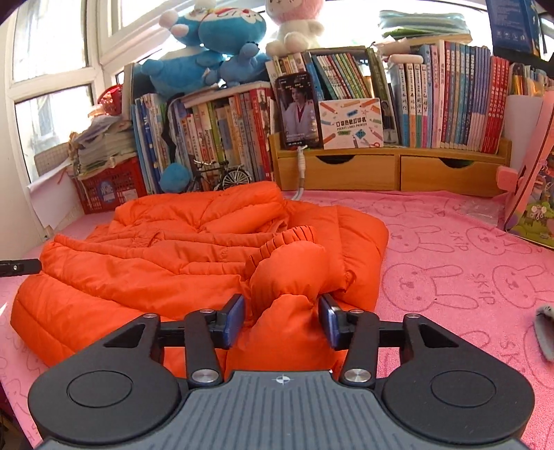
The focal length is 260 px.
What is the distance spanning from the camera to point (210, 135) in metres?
0.56

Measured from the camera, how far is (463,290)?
0.716 ft

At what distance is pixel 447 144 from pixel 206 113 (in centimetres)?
52.7

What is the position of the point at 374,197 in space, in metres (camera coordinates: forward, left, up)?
(0.448, -0.166, 0.075)

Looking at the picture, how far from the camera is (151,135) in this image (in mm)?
548

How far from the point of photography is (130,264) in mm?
175

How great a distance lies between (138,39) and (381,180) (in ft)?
2.98

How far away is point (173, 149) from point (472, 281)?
0.63m

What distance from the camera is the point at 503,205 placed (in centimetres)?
32.9

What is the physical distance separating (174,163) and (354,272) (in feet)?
1.71

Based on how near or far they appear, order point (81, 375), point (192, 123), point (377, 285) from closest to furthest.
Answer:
point (81, 375), point (377, 285), point (192, 123)

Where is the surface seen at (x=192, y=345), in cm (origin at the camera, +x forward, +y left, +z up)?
(6.8, 2.7, -3.1)

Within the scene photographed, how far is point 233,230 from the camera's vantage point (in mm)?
253

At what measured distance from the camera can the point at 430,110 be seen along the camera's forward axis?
0.39 metres

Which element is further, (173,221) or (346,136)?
(346,136)

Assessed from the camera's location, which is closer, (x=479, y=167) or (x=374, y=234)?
(x=374, y=234)

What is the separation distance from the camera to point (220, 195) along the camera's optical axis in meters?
0.32

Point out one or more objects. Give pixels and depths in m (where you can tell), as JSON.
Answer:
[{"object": "wooden drawer shelf", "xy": [391, 170], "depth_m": 0.443}, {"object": "pink case", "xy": [529, 193]}, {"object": "phone", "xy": [299, 110], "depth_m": 0.478}, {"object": "jacket", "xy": [172, 262]}]
